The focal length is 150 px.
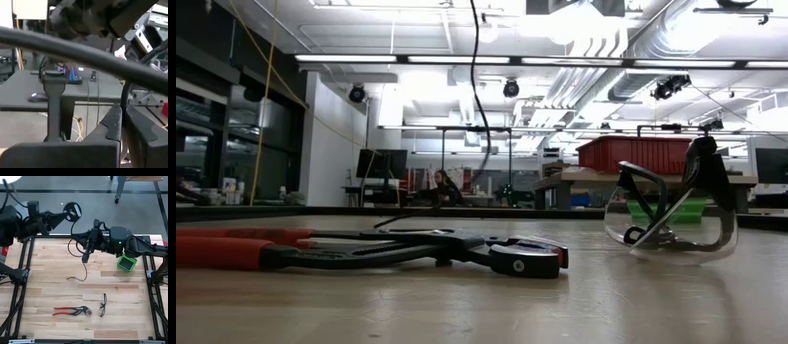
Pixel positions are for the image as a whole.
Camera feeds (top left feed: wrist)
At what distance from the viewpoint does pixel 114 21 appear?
14.6 centimetres

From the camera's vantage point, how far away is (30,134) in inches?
78.64

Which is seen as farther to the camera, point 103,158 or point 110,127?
point 110,127

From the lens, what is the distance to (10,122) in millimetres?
2197

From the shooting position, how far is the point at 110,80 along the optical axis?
1155mm

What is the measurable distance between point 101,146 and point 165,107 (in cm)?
335.1

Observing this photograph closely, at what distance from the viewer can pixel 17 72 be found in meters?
1.303

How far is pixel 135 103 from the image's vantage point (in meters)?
3.247

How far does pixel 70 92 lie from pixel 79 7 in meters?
0.706

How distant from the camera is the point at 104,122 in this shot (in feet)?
0.245

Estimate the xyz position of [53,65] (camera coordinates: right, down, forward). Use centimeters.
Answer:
(-9.4, -6.0, 50.4)

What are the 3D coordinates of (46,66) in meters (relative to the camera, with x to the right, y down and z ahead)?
(-0.115, -0.056, 0.496)

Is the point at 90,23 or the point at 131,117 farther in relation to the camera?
the point at 90,23

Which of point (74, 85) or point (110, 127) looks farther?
point (74, 85)

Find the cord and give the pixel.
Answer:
(124,95)

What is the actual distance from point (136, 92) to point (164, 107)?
0.826m

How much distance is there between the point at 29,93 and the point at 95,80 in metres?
0.427

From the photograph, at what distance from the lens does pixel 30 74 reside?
127.9 cm
